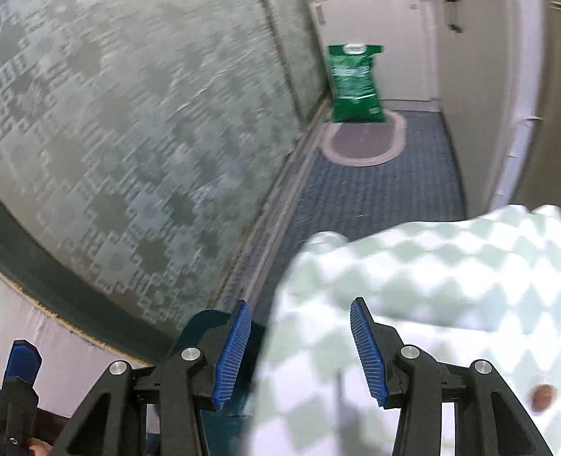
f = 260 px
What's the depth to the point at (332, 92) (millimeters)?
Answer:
About 1314mm from the camera.
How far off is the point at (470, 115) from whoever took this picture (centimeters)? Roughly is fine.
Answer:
The depth is 55cm.
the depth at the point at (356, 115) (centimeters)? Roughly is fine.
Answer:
Roughly 116cm from the viewpoint.
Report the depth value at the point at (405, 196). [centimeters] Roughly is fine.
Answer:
Roughly 80cm from the viewpoint.
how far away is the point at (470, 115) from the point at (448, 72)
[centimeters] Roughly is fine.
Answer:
Straight line: 36cm.
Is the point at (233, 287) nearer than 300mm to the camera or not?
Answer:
no
